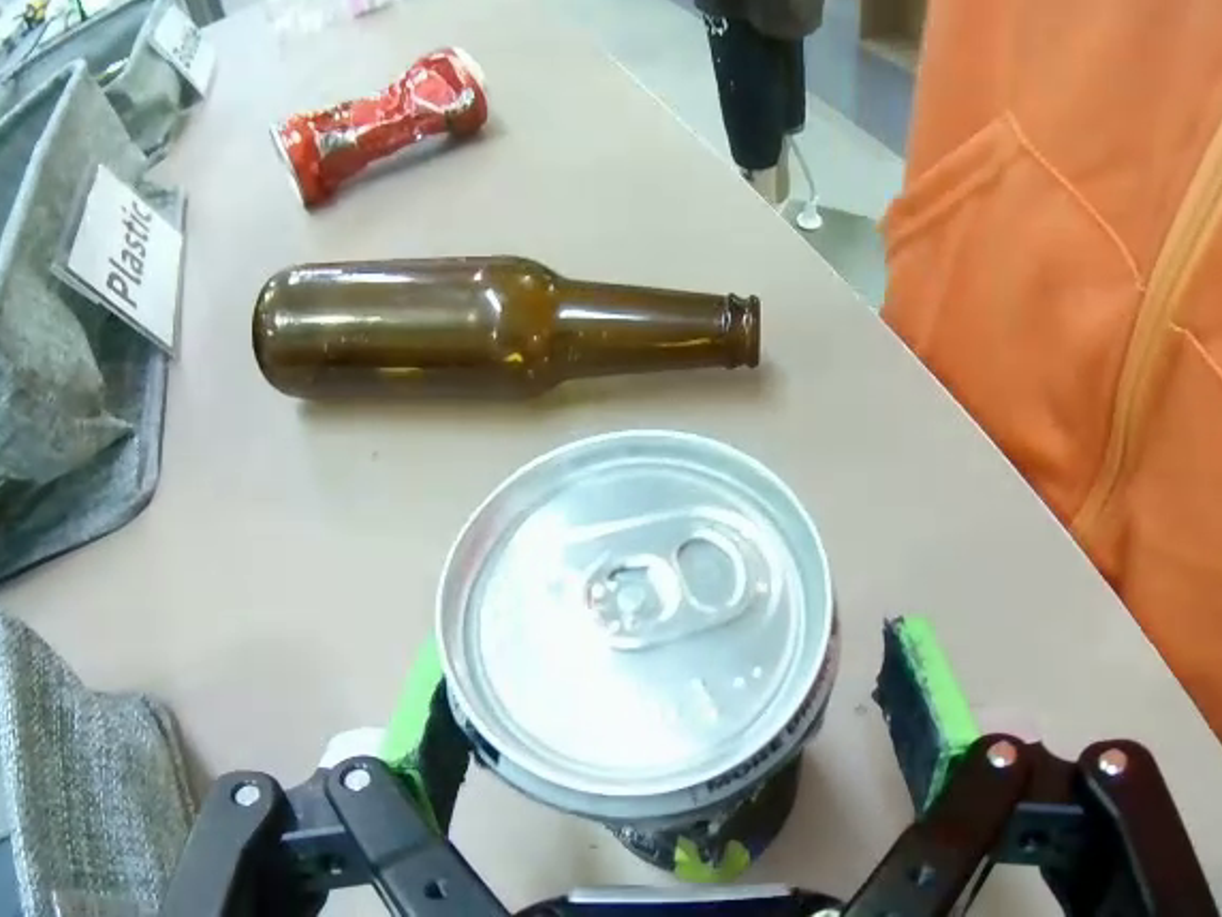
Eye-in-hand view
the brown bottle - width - 5 centimetres
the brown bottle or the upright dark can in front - The upright dark can
